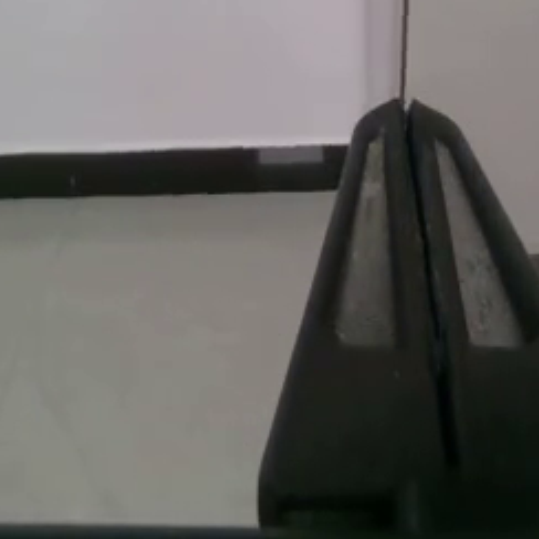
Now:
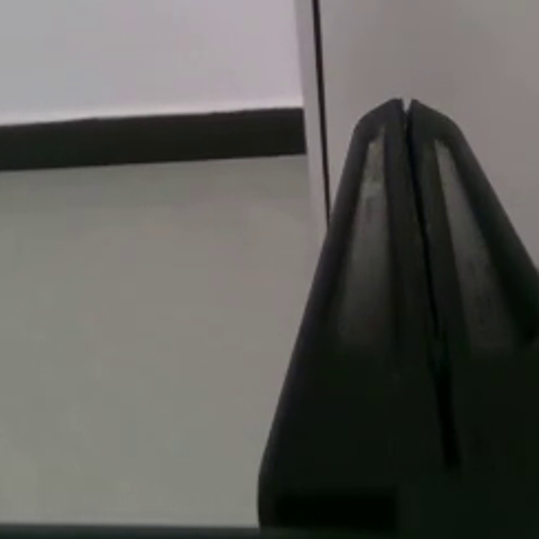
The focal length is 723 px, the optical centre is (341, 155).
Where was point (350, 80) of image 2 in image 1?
[433, 66]
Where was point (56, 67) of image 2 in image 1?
[164, 101]
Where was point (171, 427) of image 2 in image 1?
[254, 396]
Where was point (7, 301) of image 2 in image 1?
[109, 295]
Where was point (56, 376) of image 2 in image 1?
[153, 355]
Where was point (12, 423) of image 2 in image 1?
[115, 391]
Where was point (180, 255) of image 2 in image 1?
[257, 262]
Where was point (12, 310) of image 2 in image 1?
[114, 302]
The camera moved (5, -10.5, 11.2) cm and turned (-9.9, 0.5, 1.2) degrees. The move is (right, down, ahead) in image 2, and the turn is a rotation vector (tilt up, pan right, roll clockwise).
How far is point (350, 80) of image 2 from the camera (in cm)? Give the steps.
Match in image 1: (433, 66)
Lens distortion: small
With the camera's turn undone = (433, 66) rotated by (9.9, -0.5, -1.2) degrees = (427, -67)
Disparity in y = -67 - 80 = -147 px
Pixels from centre = -67 - 155 = -222 px
Depth = (focal length * move down - pixels from centre * move ahead) / disparity = (723 * (-10.5) - (-222) * 11.2) / (-147) = (-7591.5 - (-2486.4)) / (-147) = -5105.1 / (-147) = 34.7 cm
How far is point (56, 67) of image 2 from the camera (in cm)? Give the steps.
Match in image 1: (164, 101)
Lens distortion: small
With the camera's turn undone = (164, 101) rotated by (9.9, -0.5, -1.2) degrees = (150, -24)
Disparity in x = 150 - 56 = 94 px
Pixels from centre = 150 - 341 = -191 px
Depth = (focal length * move right - pixels from centre * move ahead) / disparity = (723 * 5 - (-191) * 11.2) / 94 = (3615 - (-2139.2)) / 94 = 5754.2 / 94 = 61.2 cm
